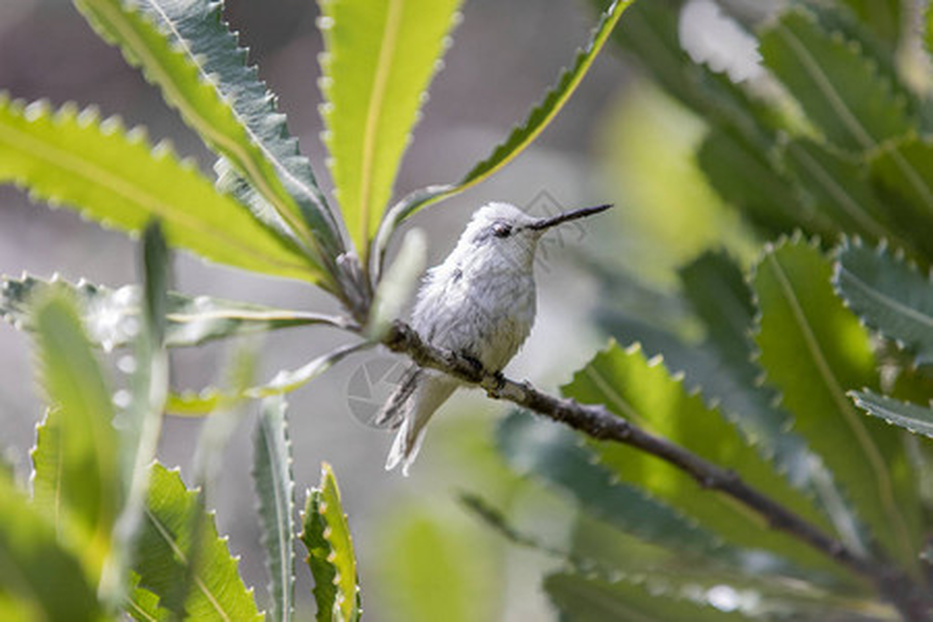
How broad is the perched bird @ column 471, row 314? 3.3cm
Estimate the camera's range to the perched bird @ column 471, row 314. 48.4cm
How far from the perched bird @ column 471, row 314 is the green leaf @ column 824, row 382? 10.5cm
